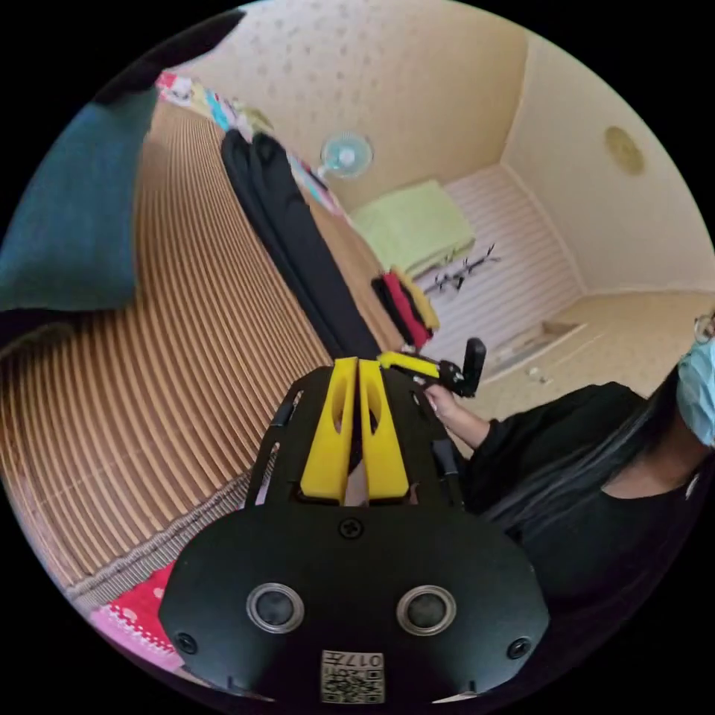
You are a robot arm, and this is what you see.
The additional distance from the camera to the point at (475, 213), beyond the point at (229, 293), is 2.04m.
As for the point at (345, 185) and the point at (529, 308), the farther away is the point at (529, 308).
The point at (431, 238) is at a depth of 2.12m.
